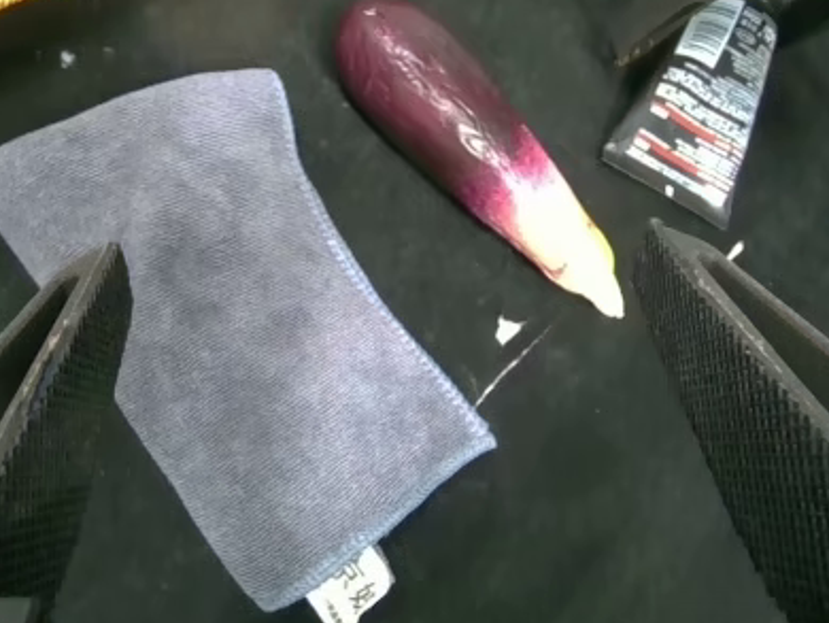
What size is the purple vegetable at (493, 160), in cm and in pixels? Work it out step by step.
Real size ≈ 16.0 cm
Edges: (347, 14), (617, 284)
Size in the image = √((617 − 347)² + (284 − 14)²) = 382 px
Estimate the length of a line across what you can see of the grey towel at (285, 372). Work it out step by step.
Real size ≈ 16.7 cm
Edges: (103, 105), (392, 528)
Size in the image = √((392 − 103)² + (528 − 105)²) = 512 px
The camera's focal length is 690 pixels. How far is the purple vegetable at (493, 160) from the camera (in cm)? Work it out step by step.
Distance = focal length × real size ÷ size in the image = 690 × 16.0 ÷ 382 = 28.9 cm
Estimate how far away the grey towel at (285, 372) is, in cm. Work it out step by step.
Distance = focal length × real size ÷ size in the image = 690 × 16.7 ÷ 512 = 22.5 cm
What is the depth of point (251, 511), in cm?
20.9
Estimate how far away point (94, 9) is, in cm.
26.8
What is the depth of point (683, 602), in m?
0.27
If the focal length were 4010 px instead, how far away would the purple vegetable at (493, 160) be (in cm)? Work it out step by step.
Distance = focal length × real size ÷ size in the image = 4010 × 16.0 ÷ 382 = 168.0 cm
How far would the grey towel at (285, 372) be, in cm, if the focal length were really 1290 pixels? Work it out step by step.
Distance = focal length × real size ÷ size in the image = 1290 × 16.7 ÷ 512 = 42.1 cm
